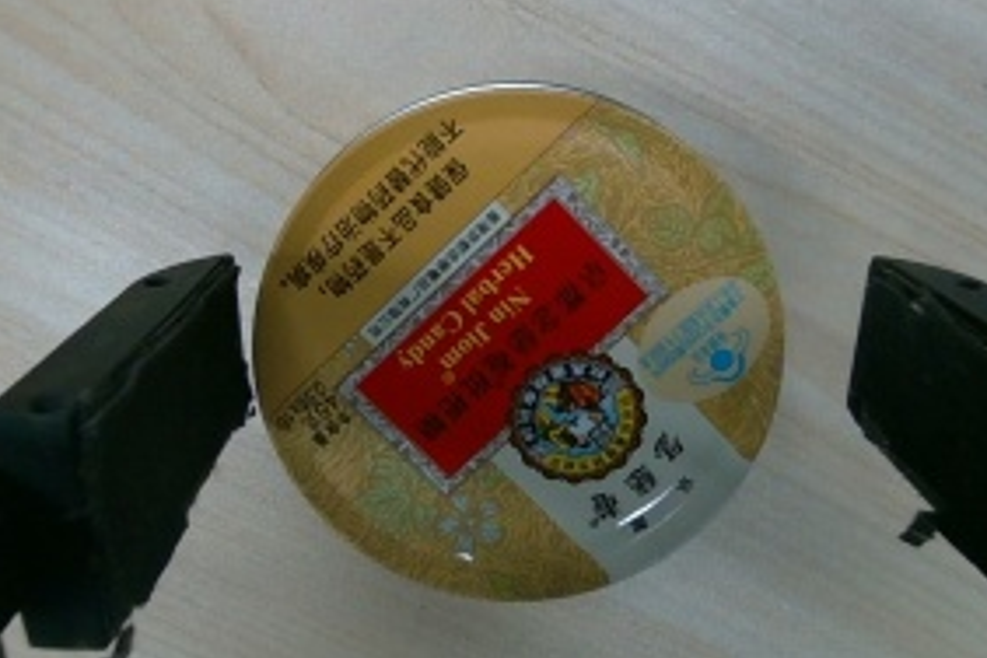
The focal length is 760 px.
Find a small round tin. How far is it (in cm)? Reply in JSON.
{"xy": [519, 323], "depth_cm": 9.9}
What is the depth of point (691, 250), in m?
0.098
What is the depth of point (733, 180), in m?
0.120
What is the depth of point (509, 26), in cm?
11.7
